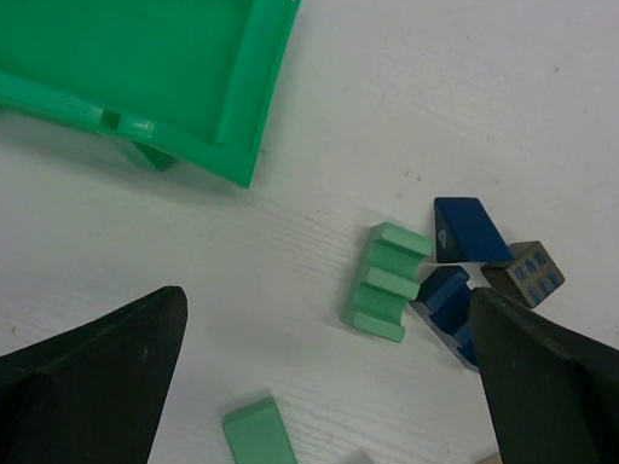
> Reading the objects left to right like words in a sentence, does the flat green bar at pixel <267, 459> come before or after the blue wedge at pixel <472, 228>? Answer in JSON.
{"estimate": "before"}
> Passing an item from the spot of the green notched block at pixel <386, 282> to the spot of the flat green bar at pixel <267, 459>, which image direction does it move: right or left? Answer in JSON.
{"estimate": "left"}
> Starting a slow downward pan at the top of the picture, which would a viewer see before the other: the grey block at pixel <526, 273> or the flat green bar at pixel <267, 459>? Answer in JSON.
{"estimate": "the grey block"}
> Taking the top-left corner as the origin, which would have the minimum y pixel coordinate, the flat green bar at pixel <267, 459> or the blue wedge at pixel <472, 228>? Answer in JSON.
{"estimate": "the blue wedge"}
